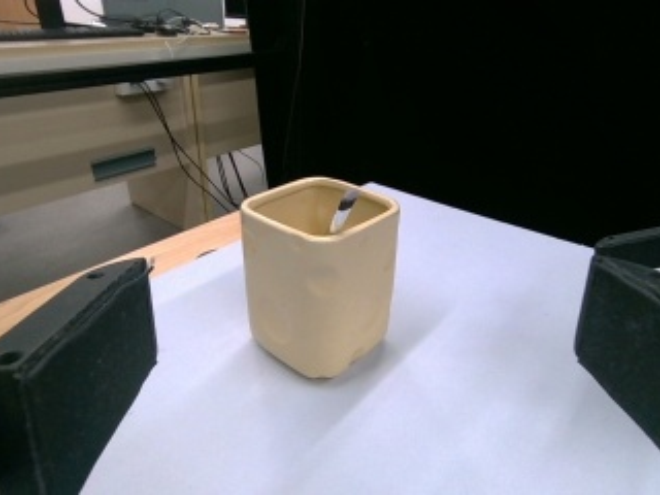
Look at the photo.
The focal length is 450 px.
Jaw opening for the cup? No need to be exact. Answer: I'd estimate 9 cm.
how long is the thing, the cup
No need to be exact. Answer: Looks like 14 cm.
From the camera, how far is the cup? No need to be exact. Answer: Roughly 25 cm.
